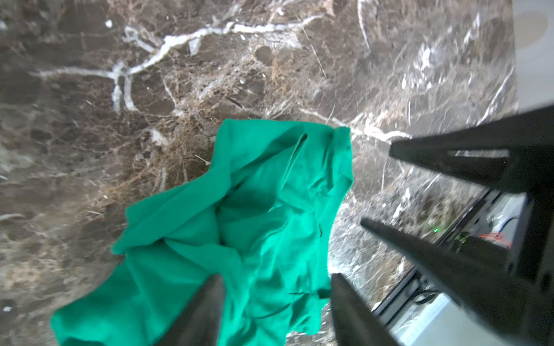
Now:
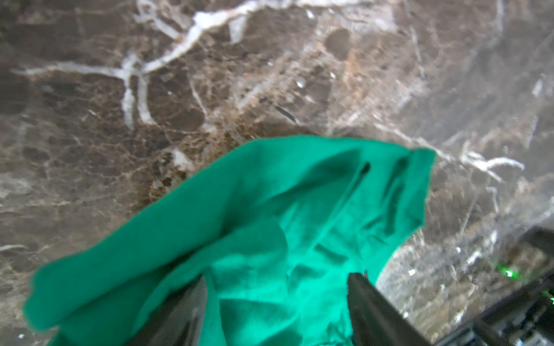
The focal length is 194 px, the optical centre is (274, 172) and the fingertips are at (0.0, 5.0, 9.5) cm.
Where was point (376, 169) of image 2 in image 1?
[314, 141]
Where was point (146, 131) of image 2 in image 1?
[130, 116]
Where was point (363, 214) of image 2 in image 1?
[310, 176]
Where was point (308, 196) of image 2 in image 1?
[269, 161]
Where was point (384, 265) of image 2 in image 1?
[333, 220]
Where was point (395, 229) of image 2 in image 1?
[333, 184]
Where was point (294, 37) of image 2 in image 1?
[234, 51]
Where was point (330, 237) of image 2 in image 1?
[288, 192]
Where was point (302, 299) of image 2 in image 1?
[275, 249]
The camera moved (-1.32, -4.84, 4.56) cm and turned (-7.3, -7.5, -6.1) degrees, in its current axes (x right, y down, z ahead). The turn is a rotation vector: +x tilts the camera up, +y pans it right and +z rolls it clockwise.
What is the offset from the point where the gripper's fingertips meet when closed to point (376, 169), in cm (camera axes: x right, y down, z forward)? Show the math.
In image 1: (314, 141)
Lens distortion: small
Corrected for the turn = (314, 141) rotated by (7.3, 7.5, 6.1) degrees = (348, 119)
Disparity in y = 119 - 169 = -50 px
Pixels from centre = 119 - 172 = -53 px
Depth = (focal length * move down - pixels from centre * move ahead) / disparity = (194 * (-4.84) - (-53) * 4.56) / (-50) = (-938.96 - (-241.68)) / (-50) = -697.28 / (-50) = 13.9 cm
Right of the camera = (x - centre x) * depth / focal length = (376 - 274) * 13.9 / 194 = 7.3 cm
Down from the camera = (y - centre y) * depth / focal length = (169 - 172) * 13.9 / 194 = -0.2 cm
From the fingertips = (right, down, depth) - fingertips = (7.3, -0.2, 13.9) - (0.0, 5.0, 9.5) = (7.3, -5.2, 4.4) cm
Between the fingers? no
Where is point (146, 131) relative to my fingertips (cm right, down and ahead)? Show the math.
In image 1: (130, 116)
Lens distortion: small
Corrected for the turn = (130, 116) rotated by (7.3, 7.5, 6.1) degrees = (168, 80)
Disparity in y = 80 - 131 = -51 px
Pixels from centre = 80 - 172 = -92 px
Depth = (focal length * move down - pixels from centre * move ahead) / disparity = (194 * (-4.84) - (-92) * 4.56) / (-51) = (-938.96 - (-419.52)) / (-51) = -519.44 / (-51) = 10.2 cm
Right of the camera ~ -6.8 cm
Down from the camera ~ -2.0 cm
From the fingertips = (right, down, depth) - fingertips = (-6.8, -2.0, 10.2) - (0.0, 5.0, 9.5) = (-6.8, -7.0, 0.7) cm
Between the fingers? no
